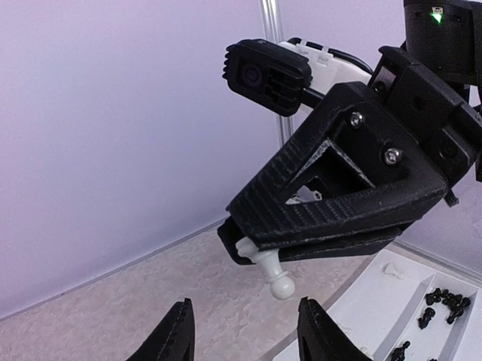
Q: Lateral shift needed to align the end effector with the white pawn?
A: right 0.012 m
